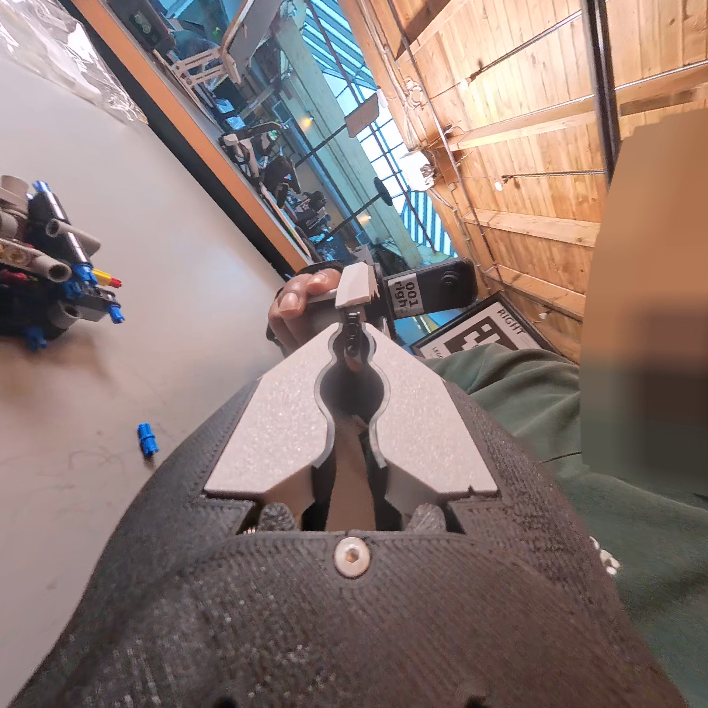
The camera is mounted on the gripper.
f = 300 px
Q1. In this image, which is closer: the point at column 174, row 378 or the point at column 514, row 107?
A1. the point at column 174, row 378

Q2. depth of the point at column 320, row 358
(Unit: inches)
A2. about 4.2 in

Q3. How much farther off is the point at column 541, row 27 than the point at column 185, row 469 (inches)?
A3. about 102.8 in

